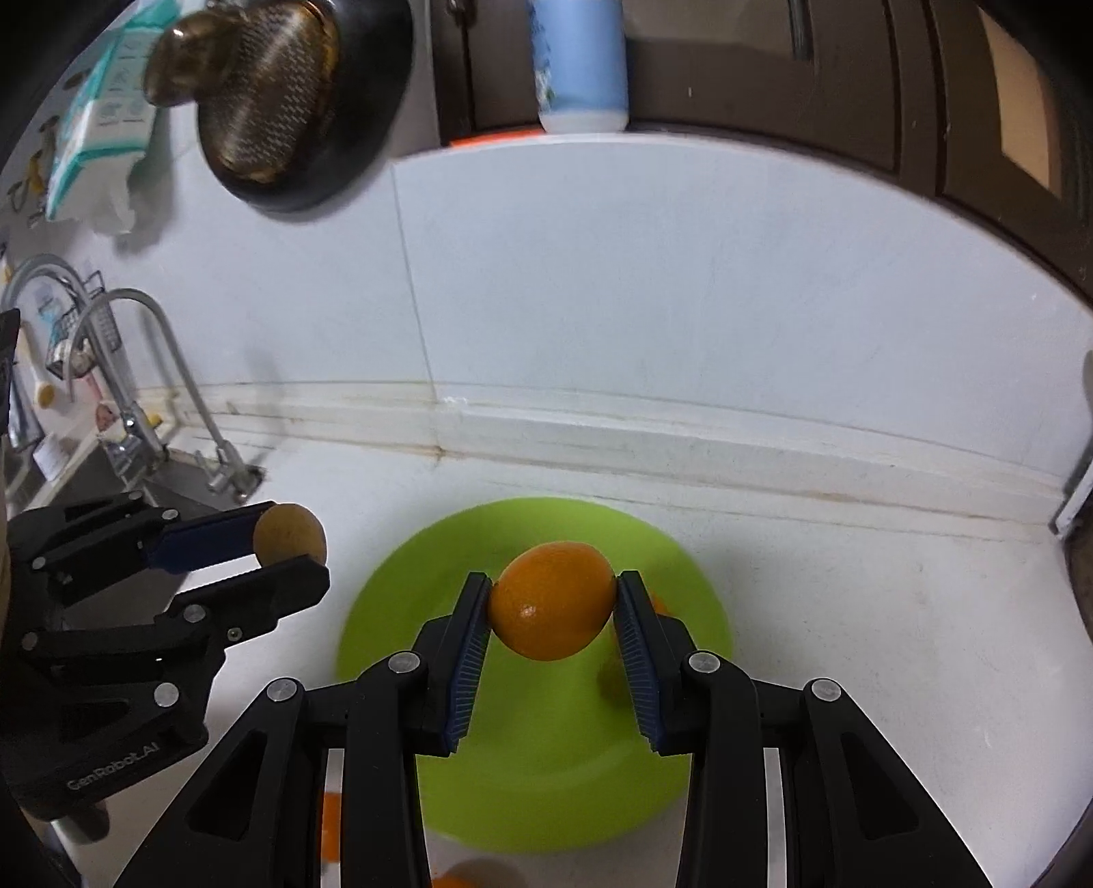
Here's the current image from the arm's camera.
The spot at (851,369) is 11.0 centimeters above the countertop.
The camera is 22.5 centimeters above the countertop.
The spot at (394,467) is 0.0 centimeters above the countertop.
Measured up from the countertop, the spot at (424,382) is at 6.2 centimeters.
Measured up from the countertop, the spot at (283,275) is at 17.5 centimeters.
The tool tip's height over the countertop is 11.2 centimeters.
